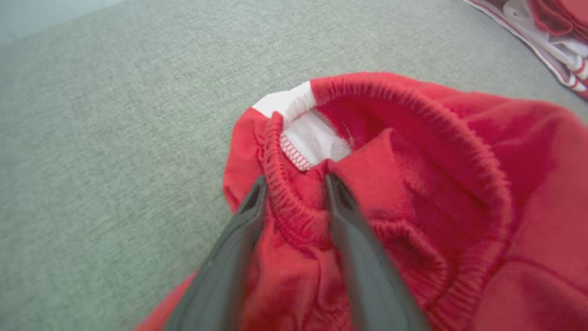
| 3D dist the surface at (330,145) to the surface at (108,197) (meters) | 0.103 |
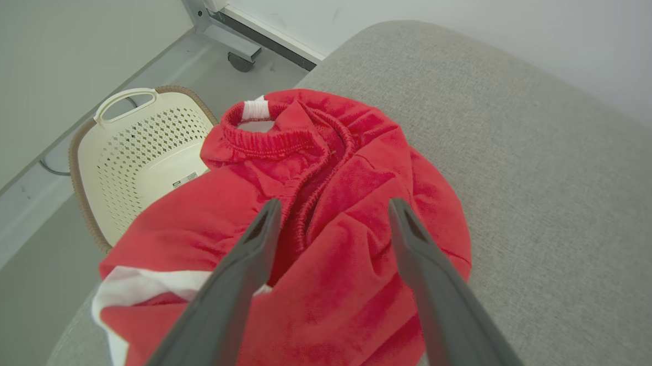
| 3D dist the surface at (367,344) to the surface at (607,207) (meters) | 0.200 |
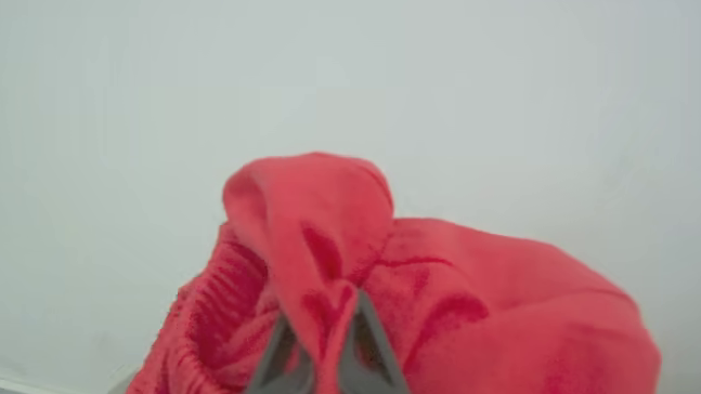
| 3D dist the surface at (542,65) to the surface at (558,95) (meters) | 0.025 |
